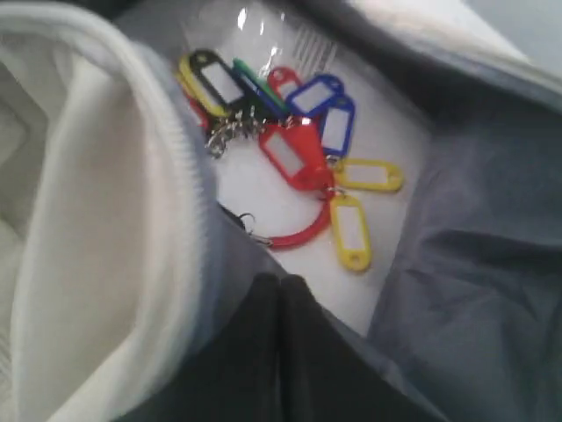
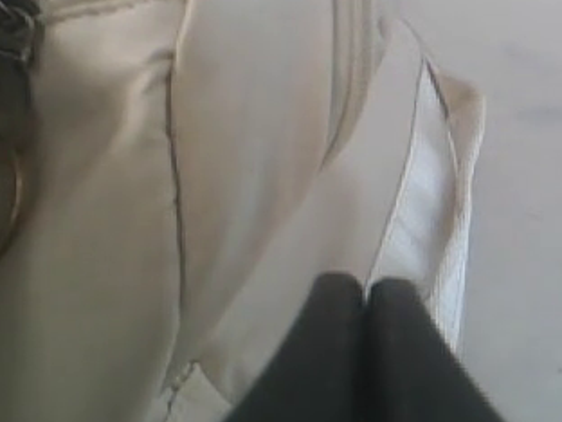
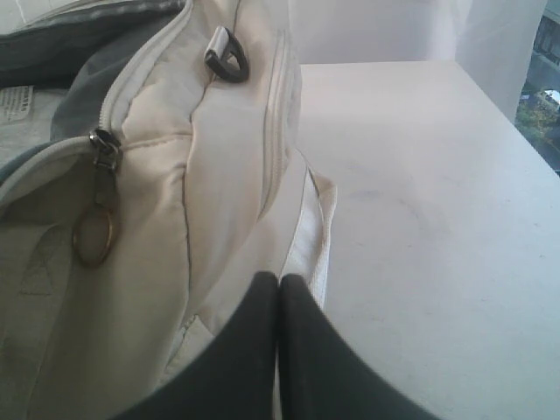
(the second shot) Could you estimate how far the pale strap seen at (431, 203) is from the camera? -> 13.4 inches.
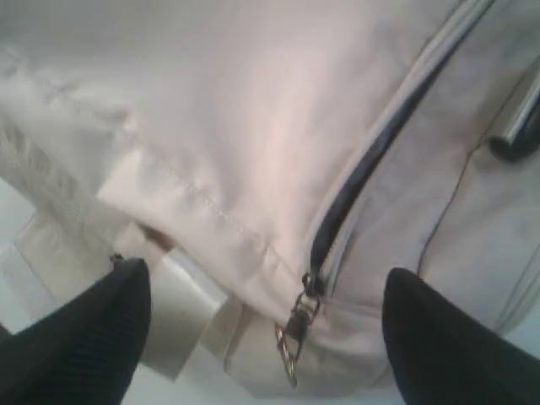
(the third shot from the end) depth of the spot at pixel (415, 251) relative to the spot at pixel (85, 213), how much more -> 5.3 inches.
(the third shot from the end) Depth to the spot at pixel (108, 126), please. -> 7.3 inches.
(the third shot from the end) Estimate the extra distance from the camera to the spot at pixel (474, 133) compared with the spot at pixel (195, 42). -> 7.1 inches.
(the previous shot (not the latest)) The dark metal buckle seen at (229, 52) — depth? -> 10.8 inches.
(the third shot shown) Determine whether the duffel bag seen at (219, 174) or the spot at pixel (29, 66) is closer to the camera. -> The duffel bag seen at (219, 174).
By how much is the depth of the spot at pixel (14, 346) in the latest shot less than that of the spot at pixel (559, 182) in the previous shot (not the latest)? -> 14.3 inches.
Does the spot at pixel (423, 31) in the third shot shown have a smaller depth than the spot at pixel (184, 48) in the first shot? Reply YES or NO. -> NO.
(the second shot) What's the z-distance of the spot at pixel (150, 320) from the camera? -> 7.2 inches.
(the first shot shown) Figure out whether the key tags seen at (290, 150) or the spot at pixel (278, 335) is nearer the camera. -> The spot at pixel (278, 335).
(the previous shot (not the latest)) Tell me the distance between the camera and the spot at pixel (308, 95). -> 24.2 inches.
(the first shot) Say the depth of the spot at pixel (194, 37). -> 10.6 inches.
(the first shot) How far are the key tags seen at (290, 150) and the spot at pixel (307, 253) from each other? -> 2.4 inches.
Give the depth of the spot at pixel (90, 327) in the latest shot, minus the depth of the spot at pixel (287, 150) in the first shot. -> -6.8 inches.
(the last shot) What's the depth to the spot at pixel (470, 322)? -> 3.6 inches.
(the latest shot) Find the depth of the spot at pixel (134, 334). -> 4.2 inches.
